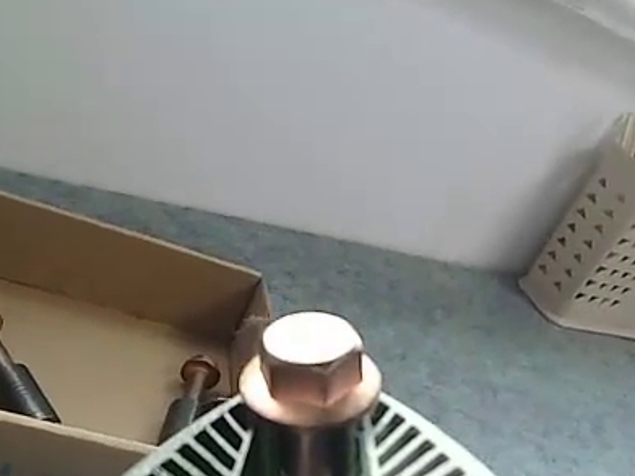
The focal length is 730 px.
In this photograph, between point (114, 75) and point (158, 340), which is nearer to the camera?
point (158, 340)

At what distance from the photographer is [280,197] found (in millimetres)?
571

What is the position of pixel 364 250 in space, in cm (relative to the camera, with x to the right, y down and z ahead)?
(4.0, 1.1, 62.4)

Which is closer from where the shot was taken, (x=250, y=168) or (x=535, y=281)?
(x=250, y=168)

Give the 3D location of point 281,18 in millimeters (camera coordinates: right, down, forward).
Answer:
(-23, -142, 491)

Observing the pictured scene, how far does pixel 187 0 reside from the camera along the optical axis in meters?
0.47

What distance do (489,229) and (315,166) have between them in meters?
0.20

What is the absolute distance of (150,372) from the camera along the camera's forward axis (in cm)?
38.6

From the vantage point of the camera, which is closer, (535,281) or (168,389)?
(168,389)

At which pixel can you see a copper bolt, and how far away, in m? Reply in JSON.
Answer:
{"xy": [312, 473], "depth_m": 0.116}

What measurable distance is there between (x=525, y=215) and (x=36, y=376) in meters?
0.47

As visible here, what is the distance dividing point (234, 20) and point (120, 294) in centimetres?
19.4

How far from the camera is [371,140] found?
22.48 inches

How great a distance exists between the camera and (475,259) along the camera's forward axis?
688mm

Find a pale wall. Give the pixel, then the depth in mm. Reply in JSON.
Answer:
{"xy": [202, 83], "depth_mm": 498}

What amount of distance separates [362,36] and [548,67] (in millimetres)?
165

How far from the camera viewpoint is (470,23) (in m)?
0.54

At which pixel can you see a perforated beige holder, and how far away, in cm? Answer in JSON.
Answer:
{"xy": [632, 238], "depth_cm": 63.3}

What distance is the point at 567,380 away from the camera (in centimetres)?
59.7

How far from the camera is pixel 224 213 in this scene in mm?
563
